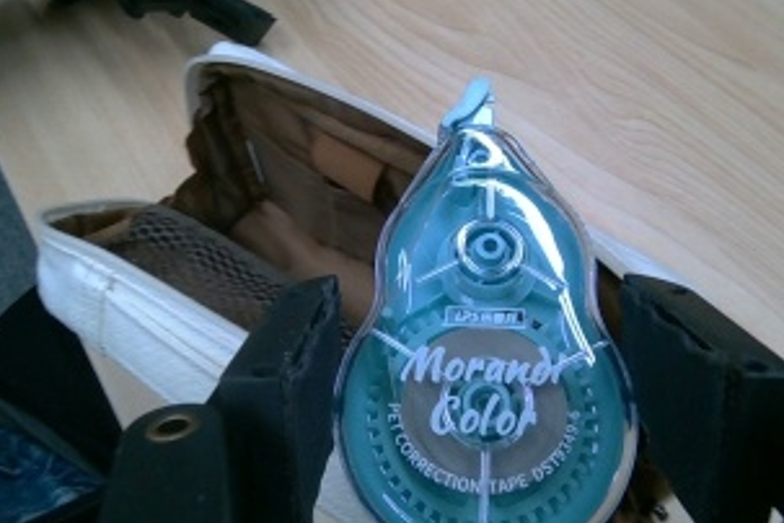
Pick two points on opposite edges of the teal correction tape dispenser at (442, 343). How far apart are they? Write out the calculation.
True size ≈ 4.1 cm
Edge pixels: (340, 374), (593, 299)
Size in pixels = √((593 - 340)² + (374 - 299)²) = 264 px
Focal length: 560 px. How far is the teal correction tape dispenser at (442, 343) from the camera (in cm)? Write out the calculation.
Distance from the camera = focal length × true size / size in pixels = 560 × 4.1 / 264 = 8.7 cm
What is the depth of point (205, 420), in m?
0.07
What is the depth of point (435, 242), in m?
0.09
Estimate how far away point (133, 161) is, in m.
0.29
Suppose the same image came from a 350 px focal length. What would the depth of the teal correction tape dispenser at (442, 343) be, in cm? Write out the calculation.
Distance from the camera = focal length × true size / size in pixels = 350 × 4.1 / 264 = 5.4 cm
